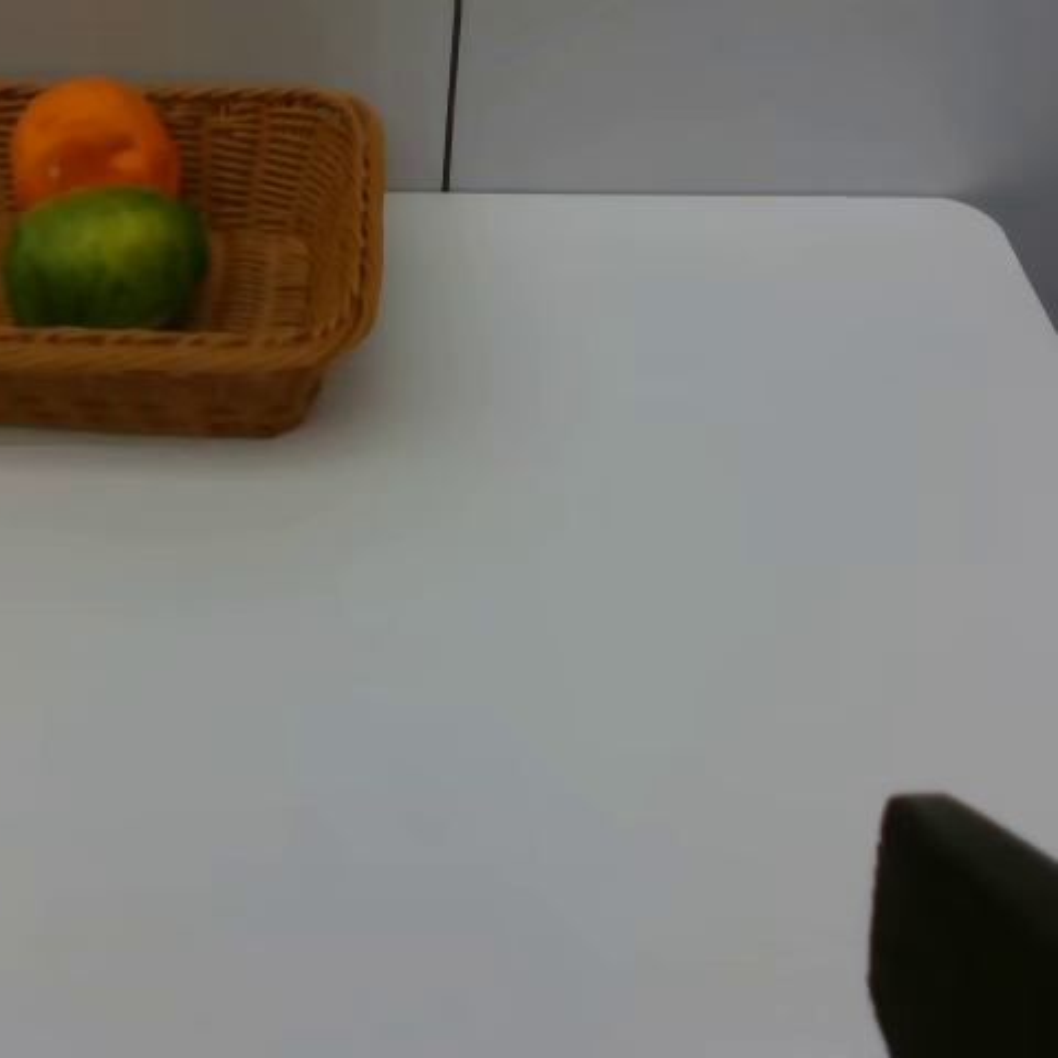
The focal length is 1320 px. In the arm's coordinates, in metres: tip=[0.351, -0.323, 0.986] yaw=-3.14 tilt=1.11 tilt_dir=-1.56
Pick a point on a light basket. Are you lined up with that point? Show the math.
Light basket: at (25, 373)
Where the gripper would land if it went straight down: below the image
Error right in the image ≈ -0.128 m
Error up in the image ≈ 0.308 m
Image right, in the arm's axes = (cos(yaw), sin(yaw)) = (cos(-3.14), sin(-3.14)) = (-1.000, -0.002)
Image up, in the arm's axes = (-sin(yaw), cos(yaw)) = (0.002, -1.000)
Move = error right · image right + error up · image up = -0.128 · (-1.000, -0.002) + 0.308 · (0.002, -1.000) = (0.129, -0.308) m
Goal = tip + move = (0.351, -0.323) + (0.129, -0.308) = (0.480, -0.631) m
Distance to move = √(0.129² + (-0.308)²) = 0.334 m
Lined up (within 0.02 m)? 0.334 ≥ 0.02, so no
